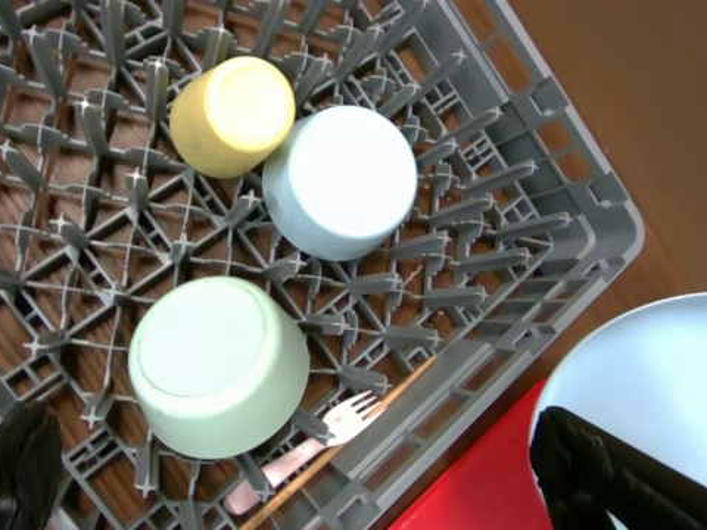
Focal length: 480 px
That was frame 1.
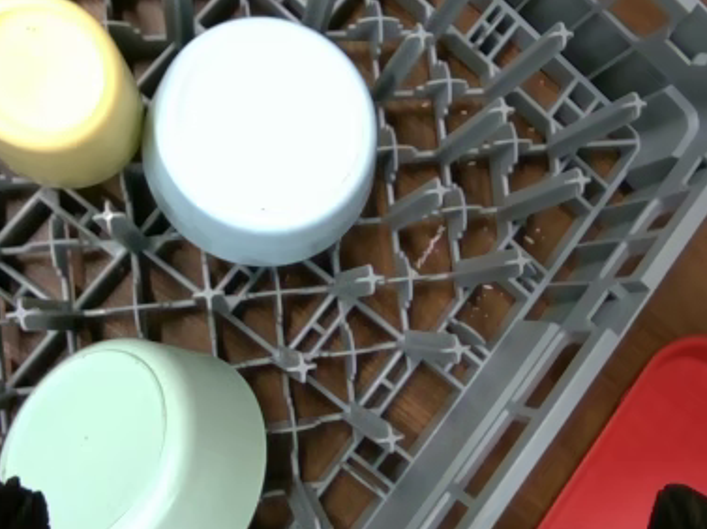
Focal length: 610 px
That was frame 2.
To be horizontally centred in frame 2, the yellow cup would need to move right.
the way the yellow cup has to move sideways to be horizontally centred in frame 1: right.
